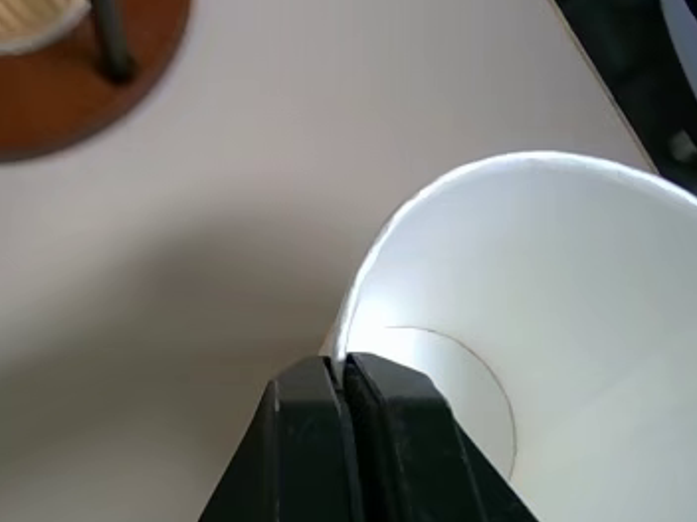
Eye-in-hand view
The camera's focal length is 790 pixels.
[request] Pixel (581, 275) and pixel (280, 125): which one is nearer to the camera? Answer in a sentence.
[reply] Pixel (581, 275) is closer to the camera.
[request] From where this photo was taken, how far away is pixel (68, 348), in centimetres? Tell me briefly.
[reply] Roughly 18.6 cm from the viewpoint.
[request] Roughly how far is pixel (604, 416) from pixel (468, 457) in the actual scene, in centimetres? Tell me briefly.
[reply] Around 9.7 cm, point to point.
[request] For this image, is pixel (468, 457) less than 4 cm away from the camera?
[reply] Nope.
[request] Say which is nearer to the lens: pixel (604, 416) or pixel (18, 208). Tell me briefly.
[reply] Pixel (604, 416).
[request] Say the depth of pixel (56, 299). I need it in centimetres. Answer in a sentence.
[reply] The depth is 18.9 cm.
